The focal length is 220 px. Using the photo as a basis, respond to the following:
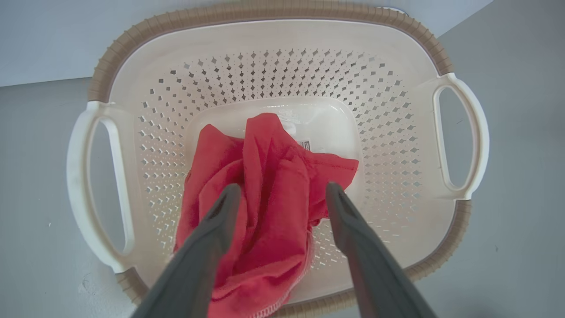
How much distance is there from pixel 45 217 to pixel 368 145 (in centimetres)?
38.3

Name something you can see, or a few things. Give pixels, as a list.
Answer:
- red garment (273, 145)

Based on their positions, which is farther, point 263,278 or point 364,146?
point 364,146

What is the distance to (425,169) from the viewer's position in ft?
0.590

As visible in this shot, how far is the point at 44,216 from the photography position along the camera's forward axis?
0.238 metres

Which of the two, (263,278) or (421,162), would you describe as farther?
(421,162)

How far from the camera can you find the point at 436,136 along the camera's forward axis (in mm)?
168

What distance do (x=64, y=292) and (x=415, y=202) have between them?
0.404 meters

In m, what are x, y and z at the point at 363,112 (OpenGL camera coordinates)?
(0.085, 0.062, -0.228)

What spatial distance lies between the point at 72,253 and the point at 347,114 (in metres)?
0.368

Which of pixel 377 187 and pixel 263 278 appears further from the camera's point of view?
pixel 377 187

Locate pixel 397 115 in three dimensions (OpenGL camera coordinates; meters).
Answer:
(0.106, 0.051, -0.198)

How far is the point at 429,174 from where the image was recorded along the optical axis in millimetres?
176

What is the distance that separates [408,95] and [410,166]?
0.063 metres

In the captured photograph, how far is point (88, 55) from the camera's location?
160 mm

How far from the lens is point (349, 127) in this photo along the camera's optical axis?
24.9 centimetres

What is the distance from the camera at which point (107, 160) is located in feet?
0.712

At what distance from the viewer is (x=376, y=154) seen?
224mm
